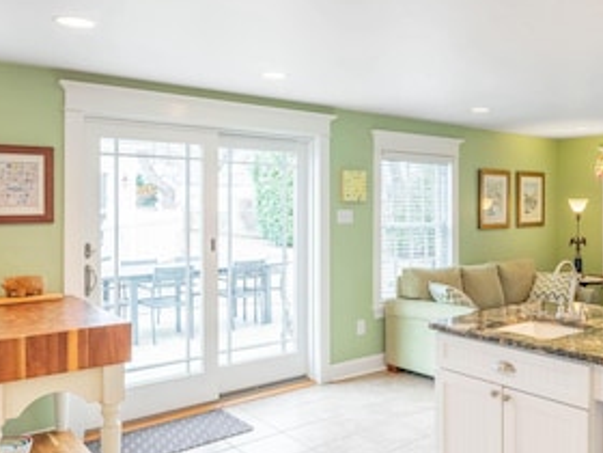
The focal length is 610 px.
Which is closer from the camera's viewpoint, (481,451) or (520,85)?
(481,451)

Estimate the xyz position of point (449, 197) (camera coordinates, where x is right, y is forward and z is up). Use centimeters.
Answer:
(147, 584, 29)

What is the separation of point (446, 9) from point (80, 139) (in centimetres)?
246

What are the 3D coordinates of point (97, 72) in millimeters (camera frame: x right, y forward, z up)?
(-1175, 3979, 928)

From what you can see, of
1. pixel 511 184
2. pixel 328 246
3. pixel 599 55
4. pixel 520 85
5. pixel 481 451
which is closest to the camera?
pixel 481 451

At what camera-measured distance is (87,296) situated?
4.12 meters

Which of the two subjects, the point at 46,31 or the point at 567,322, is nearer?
the point at 567,322

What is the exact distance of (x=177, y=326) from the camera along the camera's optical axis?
4.52 metres

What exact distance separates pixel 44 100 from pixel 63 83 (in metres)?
0.15

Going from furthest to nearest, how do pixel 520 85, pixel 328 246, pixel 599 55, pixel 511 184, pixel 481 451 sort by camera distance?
pixel 511 184
pixel 328 246
pixel 520 85
pixel 599 55
pixel 481 451

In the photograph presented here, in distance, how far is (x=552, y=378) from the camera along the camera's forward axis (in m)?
2.20

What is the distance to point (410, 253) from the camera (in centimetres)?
562

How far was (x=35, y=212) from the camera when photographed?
3871 millimetres

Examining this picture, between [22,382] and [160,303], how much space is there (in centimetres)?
173

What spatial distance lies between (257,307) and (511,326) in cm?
266

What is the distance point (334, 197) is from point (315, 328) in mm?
1080

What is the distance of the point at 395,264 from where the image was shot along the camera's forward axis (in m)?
5.50

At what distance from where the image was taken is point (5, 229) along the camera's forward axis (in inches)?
150

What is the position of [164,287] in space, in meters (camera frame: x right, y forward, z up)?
(-0.89, 4.44, -0.42)

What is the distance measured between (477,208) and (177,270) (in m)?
3.12

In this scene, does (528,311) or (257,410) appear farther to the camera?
(257,410)

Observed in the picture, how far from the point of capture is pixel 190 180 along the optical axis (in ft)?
14.7

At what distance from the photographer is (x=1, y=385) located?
2.65 m
